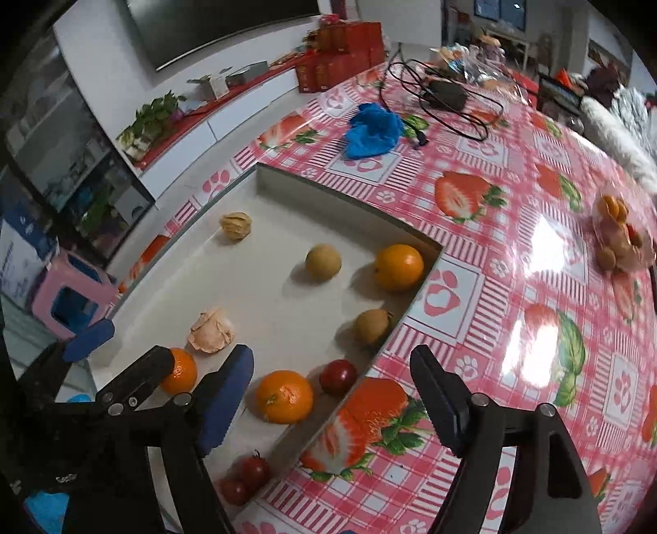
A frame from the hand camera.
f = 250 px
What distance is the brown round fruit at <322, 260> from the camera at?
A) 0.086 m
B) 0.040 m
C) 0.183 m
C) 0.183 m
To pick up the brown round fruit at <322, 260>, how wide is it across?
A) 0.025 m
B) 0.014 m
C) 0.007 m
A) 0.025 m
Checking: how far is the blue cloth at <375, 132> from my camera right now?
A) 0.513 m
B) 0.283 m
B) 0.283 m
